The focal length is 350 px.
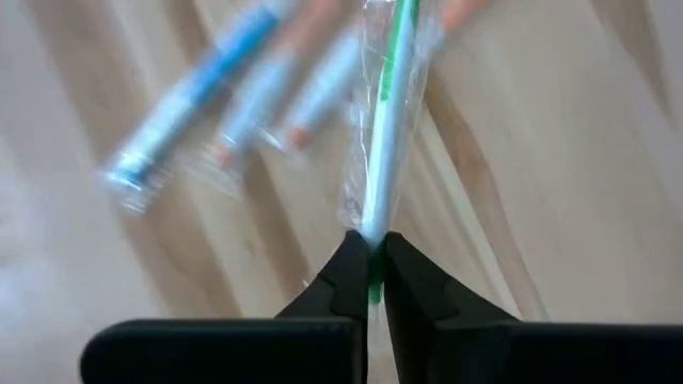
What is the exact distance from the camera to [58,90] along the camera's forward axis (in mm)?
186

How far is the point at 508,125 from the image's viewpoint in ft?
0.565

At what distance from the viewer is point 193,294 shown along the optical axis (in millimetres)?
181

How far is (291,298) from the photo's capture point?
7.00 inches

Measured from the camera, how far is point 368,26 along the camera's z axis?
0.176 m

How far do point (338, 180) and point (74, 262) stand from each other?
0.150m

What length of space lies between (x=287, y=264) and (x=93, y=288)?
107 millimetres

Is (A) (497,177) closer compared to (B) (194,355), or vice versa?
(B) (194,355)

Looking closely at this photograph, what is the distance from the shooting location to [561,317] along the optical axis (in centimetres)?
17.0

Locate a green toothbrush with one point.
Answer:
[390,118]

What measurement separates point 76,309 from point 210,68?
0.149 metres

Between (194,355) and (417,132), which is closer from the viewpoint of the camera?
(194,355)

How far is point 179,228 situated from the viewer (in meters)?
0.182

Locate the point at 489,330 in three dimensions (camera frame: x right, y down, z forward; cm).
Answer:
(1.7, 1.6, 4.1)

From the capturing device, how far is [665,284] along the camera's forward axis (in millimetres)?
167

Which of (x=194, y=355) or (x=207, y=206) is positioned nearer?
(x=194, y=355)

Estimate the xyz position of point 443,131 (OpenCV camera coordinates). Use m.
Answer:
(0.050, -0.032, 0.174)

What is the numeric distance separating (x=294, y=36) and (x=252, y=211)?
0.306 feet
